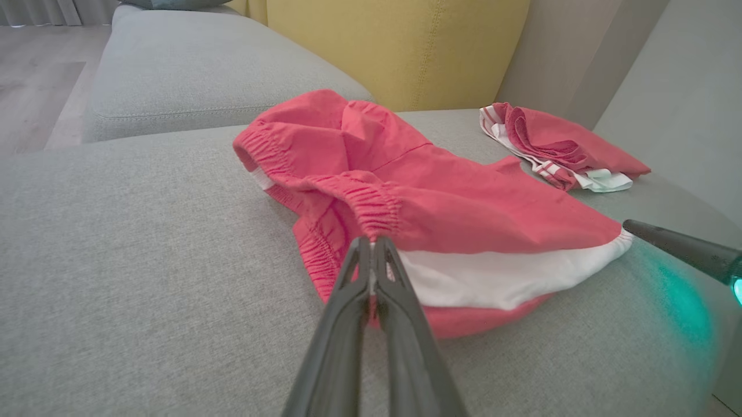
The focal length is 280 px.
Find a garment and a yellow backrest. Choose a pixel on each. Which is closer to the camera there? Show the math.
Garment: at (573, 158), depth ≈ 32.5 cm
Yellow backrest: at (426, 50), depth ≈ 58.4 cm
Comparison: 32.5 < 58.4
Answer: garment
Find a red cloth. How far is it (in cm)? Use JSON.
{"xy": [549, 138], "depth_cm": 36.5}
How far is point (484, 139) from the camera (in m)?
0.405
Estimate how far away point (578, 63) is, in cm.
62.0
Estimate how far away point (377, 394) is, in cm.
13.9
